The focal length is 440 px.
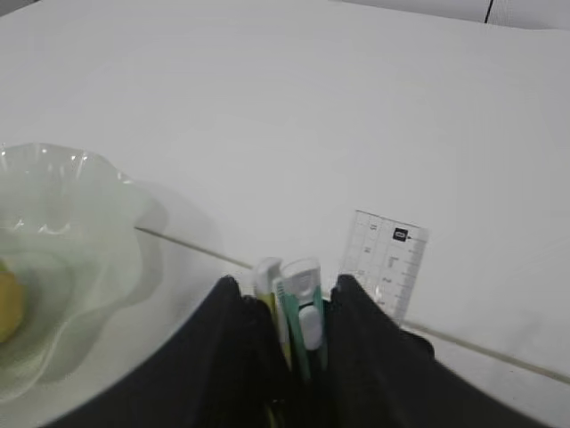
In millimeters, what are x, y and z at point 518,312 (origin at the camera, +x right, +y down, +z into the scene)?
(154, 77, 293)

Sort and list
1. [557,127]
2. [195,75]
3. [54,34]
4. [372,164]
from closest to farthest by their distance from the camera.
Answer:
1. [372,164]
2. [557,127]
3. [195,75]
4. [54,34]

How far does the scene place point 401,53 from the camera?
22.67 inches

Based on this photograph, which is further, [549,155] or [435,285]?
[549,155]

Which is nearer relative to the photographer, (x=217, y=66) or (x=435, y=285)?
(x=435, y=285)

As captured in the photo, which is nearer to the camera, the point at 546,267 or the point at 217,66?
the point at 546,267

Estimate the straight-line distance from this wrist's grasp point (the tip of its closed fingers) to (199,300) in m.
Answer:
0.20

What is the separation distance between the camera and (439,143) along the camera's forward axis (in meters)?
0.43

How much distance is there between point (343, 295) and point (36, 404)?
0.24 meters

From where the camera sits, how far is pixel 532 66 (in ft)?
1.79

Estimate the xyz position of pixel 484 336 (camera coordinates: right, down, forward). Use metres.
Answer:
(0.126, 0.089, 0.281)

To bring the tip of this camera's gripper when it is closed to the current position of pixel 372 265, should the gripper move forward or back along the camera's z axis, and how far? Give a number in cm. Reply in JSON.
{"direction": "forward", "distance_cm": 5.2}

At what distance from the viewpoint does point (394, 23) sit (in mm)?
650

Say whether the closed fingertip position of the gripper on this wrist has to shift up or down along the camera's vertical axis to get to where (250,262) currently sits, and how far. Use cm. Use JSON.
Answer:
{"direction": "down", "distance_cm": 2.4}

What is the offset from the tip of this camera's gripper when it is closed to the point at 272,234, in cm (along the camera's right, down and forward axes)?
(-1.0, 0.4, 22.7)

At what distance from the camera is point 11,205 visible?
1.118 feet

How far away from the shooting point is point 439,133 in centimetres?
44.5

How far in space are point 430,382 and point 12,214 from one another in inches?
14.15

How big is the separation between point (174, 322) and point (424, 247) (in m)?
0.19

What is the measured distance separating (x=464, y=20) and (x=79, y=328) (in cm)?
64.3

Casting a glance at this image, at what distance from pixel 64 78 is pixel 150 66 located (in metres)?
0.10

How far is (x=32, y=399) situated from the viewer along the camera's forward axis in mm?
258

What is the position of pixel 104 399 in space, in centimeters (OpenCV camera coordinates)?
(-2.8, 3.1, 6.7)

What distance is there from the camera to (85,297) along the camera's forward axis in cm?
30.1

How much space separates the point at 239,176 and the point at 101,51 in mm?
333

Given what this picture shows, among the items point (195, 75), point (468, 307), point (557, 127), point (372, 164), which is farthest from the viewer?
point (195, 75)

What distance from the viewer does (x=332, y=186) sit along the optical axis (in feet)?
1.27
